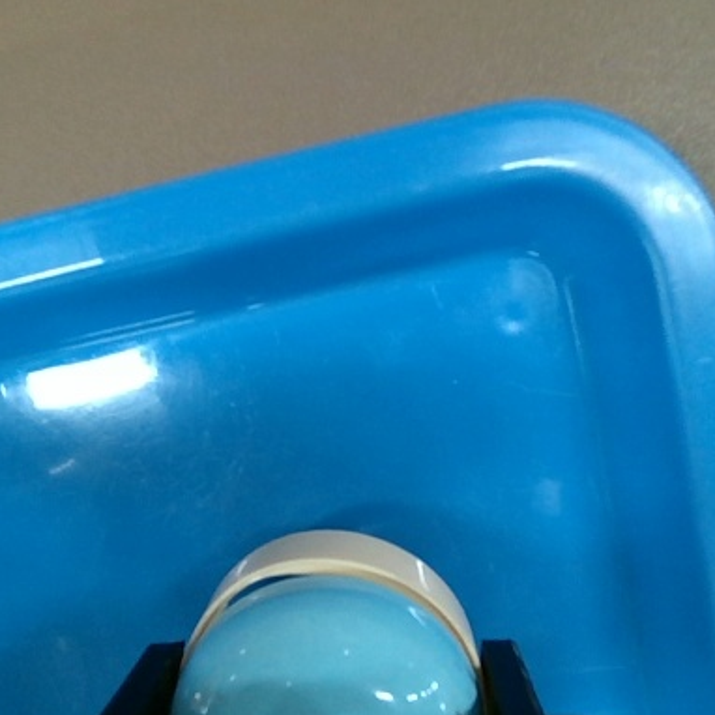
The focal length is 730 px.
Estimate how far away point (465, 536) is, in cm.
16.9
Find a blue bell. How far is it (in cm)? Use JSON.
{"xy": [328, 674], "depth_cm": 12.1}
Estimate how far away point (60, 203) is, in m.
0.168
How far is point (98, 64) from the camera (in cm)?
16.4
